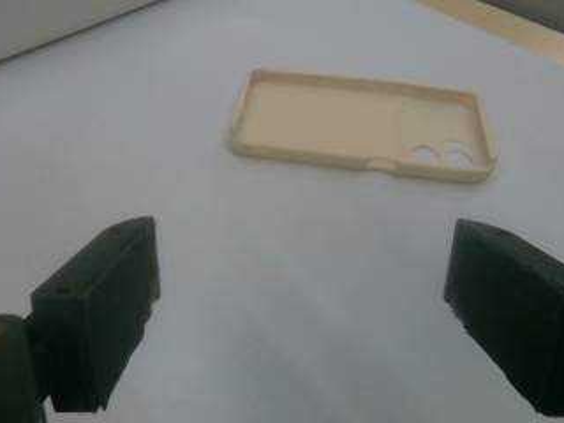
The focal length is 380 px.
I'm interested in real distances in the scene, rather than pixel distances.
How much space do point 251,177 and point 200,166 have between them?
0.033 m

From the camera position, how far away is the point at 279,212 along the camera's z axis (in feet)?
0.722

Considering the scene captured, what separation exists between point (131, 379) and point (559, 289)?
0.532 ft

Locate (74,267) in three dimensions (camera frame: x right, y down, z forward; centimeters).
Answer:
(-3.9, 1.0, 7.1)

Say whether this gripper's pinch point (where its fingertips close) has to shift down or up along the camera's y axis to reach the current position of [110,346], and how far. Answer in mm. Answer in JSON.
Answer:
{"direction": "down", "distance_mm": 19}

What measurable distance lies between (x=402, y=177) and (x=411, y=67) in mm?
114

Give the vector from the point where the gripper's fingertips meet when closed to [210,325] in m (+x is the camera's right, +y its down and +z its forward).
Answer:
(-0.038, 0.048, 0.068)

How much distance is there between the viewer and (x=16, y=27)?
28.4 centimetres

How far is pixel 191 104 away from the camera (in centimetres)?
27.2

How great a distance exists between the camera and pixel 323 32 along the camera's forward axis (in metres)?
0.328

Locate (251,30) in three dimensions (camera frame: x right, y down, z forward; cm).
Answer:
(-2.7, -15.5, 32.8)

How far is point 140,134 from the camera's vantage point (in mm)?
253

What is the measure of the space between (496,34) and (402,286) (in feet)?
0.881

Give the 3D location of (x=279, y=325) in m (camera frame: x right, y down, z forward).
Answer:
(-0.001, 0.054, 0.182)

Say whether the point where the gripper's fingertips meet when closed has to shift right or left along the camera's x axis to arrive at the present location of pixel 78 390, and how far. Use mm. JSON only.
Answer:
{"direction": "left", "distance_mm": 40}

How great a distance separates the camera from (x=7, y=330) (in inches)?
2.38

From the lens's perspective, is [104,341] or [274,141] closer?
[104,341]

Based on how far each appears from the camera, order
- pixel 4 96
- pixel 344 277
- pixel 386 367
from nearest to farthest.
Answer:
pixel 386 367
pixel 344 277
pixel 4 96

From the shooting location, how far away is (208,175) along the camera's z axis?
234 mm

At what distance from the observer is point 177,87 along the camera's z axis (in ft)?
0.927

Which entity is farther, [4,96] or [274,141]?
[4,96]

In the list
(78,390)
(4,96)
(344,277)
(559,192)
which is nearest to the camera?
(78,390)

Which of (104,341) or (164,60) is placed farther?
(164,60)

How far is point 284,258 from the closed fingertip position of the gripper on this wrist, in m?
0.092

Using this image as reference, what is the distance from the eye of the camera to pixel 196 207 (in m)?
0.221

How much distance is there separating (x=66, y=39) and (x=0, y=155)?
133 millimetres

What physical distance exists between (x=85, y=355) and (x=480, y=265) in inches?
3.29
